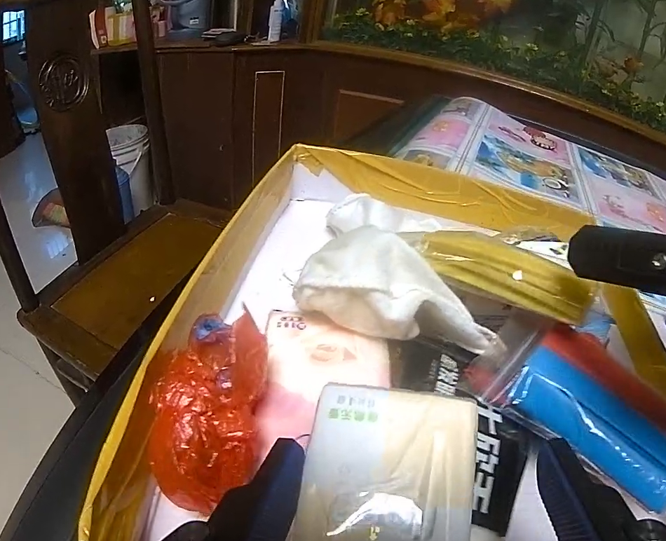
[INFO] farther object (the white tissue pack at pixel <388, 504> | the wooden chair at pixel <129, 278>): the wooden chair
[INFO] farther object (the white cloth at pixel <374, 278> | the point at <106, 457>): the white cloth at pixel <374, 278>
[INFO] farther object (the black packet at pixel <492, 469> | the pink pack at pixel <324, 356>): the pink pack
[INFO] farther object (the red plastic bag at pixel <205, 419> | the yellow-rimmed white box at pixel <423, 174>): the yellow-rimmed white box
